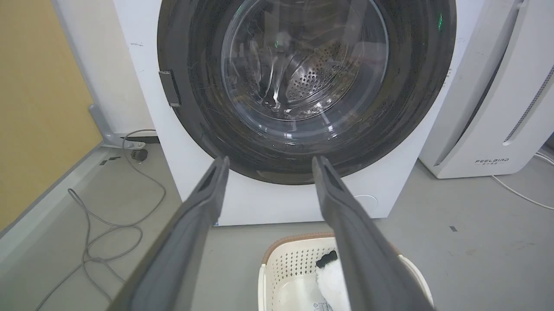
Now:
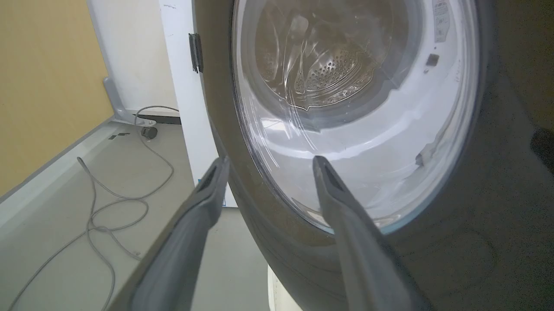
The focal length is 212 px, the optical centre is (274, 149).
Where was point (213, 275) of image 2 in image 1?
[210, 298]
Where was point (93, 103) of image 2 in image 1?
[80, 131]
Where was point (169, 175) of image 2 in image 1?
[162, 196]
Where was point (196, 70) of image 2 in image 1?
[170, 104]
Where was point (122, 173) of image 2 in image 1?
[114, 199]
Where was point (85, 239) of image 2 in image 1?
[81, 271]
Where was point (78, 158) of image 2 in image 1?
[69, 189]
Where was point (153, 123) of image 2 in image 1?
[142, 145]
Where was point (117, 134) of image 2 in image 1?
[107, 159]
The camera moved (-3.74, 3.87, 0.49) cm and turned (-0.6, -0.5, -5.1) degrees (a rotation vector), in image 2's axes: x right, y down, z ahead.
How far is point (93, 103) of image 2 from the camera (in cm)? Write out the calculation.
Match in image 1: (80, 131)
Lens distortion: too large to triangulate
Estimated depth ≈ 85.4 cm
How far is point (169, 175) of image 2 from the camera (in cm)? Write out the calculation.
Match in image 1: (162, 196)
Lens distortion: small
Without the rotation = (162, 196) rotated by (0.6, 0.5, 5.1) degrees = (161, 183)
Parallax in x = 161 - 169 = -8 px, too small to triangulate
Estimated depth ≈ 79.3 cm
